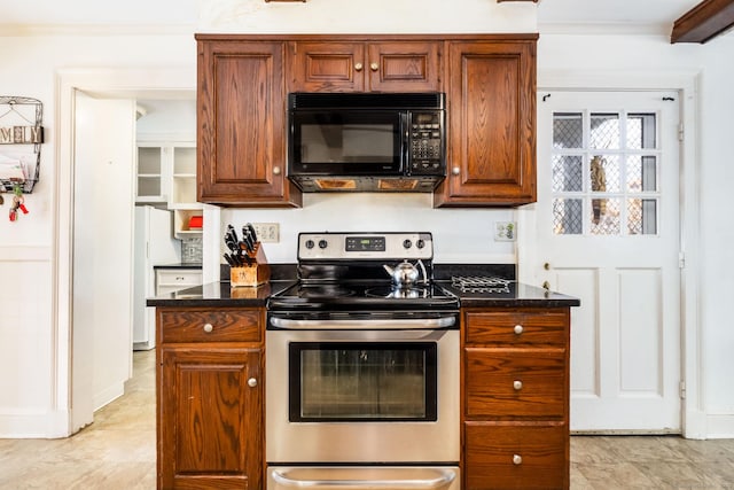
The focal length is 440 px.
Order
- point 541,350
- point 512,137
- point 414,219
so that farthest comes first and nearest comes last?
point 414,219 > point 512,137 > point 541,350

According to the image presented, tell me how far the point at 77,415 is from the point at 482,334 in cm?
240

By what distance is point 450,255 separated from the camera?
95.2 inches

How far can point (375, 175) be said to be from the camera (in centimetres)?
199

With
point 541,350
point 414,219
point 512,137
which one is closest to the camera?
point 541,350

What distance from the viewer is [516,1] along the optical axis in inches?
82.1

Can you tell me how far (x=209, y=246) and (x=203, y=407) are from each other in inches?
38.8

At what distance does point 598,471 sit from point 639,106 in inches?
79.7

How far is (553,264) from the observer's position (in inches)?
101

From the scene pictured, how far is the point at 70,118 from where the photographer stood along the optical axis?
251 centimetres

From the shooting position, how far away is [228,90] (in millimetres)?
2062

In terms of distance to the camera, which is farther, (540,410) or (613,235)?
(613,235)

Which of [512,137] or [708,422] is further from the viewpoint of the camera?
[708,422]

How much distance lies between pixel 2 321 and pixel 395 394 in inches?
92.2

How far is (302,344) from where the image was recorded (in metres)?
1.71

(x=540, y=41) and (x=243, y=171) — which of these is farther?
(x=540, y=41)

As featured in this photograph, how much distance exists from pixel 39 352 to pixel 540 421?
8.80 ft

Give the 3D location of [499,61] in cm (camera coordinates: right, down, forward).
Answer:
(63, -87, 206)

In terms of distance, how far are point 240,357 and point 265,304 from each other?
0.23 m

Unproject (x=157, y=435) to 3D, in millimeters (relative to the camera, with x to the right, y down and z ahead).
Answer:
(-830, 755, 1728)

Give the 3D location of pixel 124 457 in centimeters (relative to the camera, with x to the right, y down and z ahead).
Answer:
(-126, 110, 226)

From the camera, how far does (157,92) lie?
250cm

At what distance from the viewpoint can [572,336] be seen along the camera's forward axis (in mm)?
2551
